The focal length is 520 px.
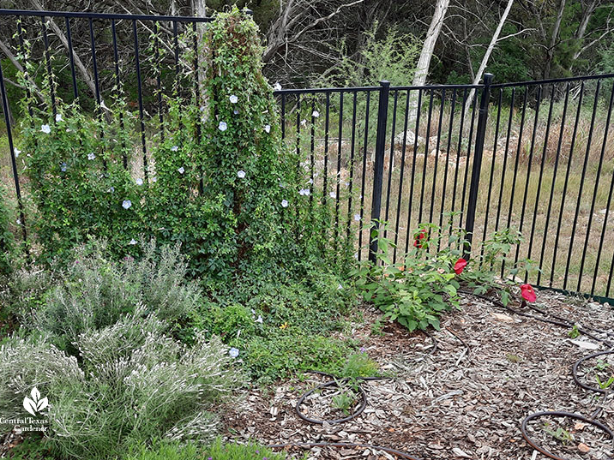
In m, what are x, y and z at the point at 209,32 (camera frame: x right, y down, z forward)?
(-0.59, -1.21, 3.17)

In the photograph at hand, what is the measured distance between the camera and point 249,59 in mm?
3206

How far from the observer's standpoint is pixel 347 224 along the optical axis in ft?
12.7

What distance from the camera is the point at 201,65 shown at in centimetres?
322

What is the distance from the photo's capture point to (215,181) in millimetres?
3300

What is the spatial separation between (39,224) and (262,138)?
1.41 m

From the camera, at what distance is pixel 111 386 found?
221 cm

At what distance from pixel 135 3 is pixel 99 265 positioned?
997 cm

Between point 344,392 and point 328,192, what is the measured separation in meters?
1.71

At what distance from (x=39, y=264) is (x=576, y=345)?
129 inches

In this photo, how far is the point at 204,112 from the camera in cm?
324

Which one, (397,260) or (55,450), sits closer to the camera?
(55,450)

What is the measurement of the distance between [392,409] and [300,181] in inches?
68.5

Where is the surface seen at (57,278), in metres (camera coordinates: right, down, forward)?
(-1.44, 0.28, 3.03)

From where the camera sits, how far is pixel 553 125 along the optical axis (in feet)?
31.1

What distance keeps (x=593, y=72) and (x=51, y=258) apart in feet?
55.5

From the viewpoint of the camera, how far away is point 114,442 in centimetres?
200

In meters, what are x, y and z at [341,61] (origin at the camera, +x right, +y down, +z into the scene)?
(0.75, -3.64, 11.15)

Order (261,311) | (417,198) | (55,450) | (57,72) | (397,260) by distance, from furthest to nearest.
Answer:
(57,72) > (417,198) > (397,260) > (261,311) > (55,450)

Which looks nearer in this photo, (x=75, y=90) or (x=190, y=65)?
(x=75, y=90)

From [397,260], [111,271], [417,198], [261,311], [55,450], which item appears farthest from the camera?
[417,198]

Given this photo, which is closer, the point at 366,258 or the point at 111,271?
the point at 111,271

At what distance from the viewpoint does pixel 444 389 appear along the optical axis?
274 centimetres
